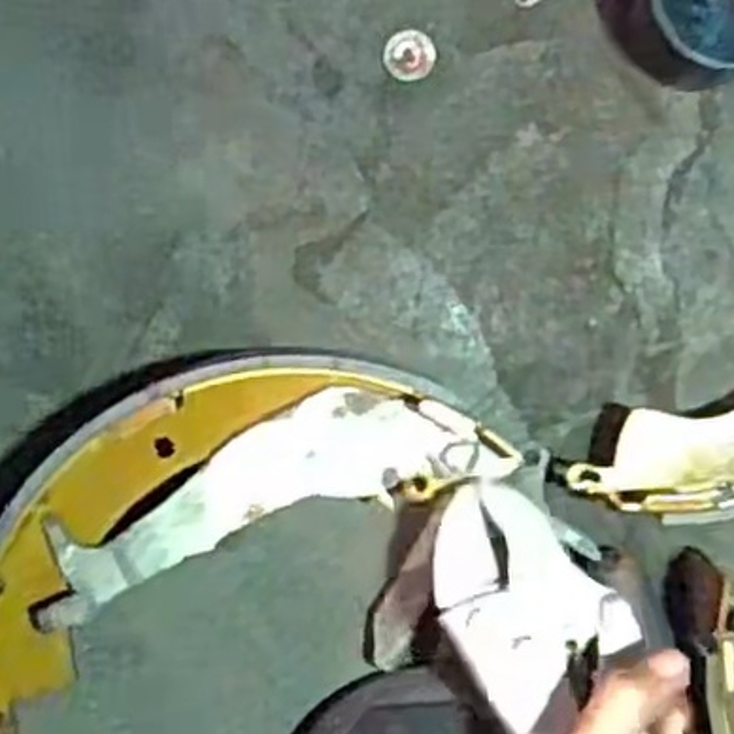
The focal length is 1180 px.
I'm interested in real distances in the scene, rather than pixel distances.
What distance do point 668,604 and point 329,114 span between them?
248 millimetres

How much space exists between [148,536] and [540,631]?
0.503 feet

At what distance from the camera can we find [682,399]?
496 mm

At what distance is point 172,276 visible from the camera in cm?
48.3

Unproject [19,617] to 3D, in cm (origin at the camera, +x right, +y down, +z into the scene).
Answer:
(-13.4, 9.7, 46.3)

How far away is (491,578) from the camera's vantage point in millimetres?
444

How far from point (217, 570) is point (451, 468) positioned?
0.11 m

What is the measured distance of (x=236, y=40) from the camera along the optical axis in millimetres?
474

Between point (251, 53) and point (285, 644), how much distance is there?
245mm

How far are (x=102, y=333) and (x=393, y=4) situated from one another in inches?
7.02

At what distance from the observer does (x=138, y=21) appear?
1.554 feet

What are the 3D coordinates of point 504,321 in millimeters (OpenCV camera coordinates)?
(57, -19, 490)

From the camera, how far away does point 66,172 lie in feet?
1.58

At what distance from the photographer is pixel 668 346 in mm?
495

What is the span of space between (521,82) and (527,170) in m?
0.04

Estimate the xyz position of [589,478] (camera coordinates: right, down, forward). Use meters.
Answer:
(0.088, 0.044, 0.468)

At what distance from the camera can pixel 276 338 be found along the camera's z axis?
1.597 ft

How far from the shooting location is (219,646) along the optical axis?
49.9 cm
